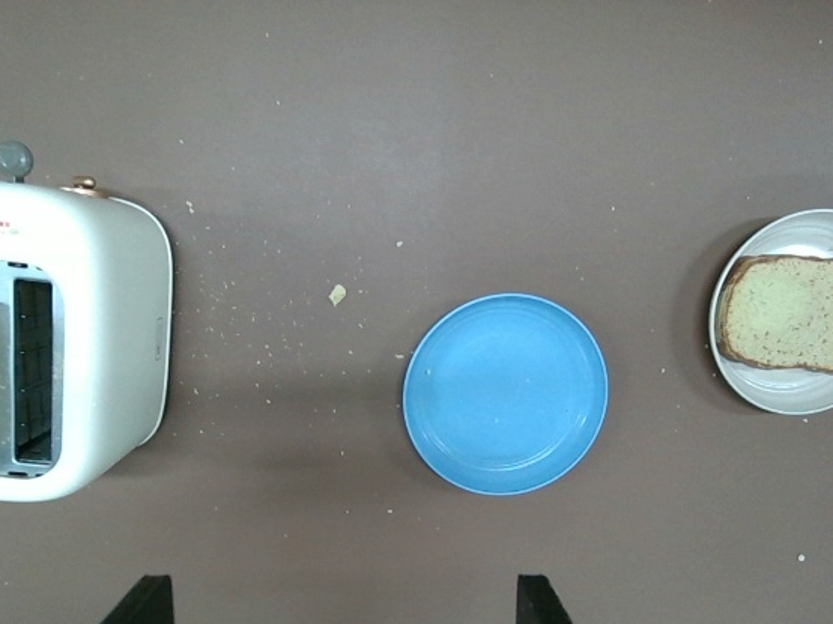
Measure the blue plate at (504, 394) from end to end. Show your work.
Actual size ≈ 19.7 cm
Edges: (403, 393), (606, 393)
Size in pixels = 606 - 403 = 203 px
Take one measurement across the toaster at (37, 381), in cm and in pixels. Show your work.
Actual size ≈ 21.5 cm
Edges: (37, 187), (37, 499)
Size in pixels = 499 - 187 = 312 px
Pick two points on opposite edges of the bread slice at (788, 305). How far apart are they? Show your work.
Actual size ≈ 10.8 cm
Edges: (787, 367), (790, 256)
Size in pixels = √((790 - 787)² + (367 - 256)²) = 111 px
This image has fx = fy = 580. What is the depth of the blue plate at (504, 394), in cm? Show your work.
Distance = focal length · actual size / size in pixels = 580 · 19.7 / 203 = 56.3 cm
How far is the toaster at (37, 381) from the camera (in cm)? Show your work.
Distance = focal length · actual size / size in pixels = 580 · 21.5 / 312 = 40.0 cm
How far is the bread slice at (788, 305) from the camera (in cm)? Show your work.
Distance = focal length · actual size / size in pixels = 580 · 10.8 / 111 = 56.4 cm
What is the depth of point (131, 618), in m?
0.126
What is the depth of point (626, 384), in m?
0.585
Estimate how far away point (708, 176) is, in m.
0.551
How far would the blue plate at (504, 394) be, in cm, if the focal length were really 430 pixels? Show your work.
Distance = focal length · actual size / size in pixels = 430 · 19.7 / 203 = 41.7 cm
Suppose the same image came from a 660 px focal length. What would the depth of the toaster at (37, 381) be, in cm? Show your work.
Distance = focal length · actual size / size in pixels = 660 · 21.5 / 312 = 45.5 cm
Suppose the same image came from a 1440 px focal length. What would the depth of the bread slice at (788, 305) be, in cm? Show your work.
Distance = focal length · actual size / size in pixels = 1440 · 10.8 / 111 = 140.1 cm
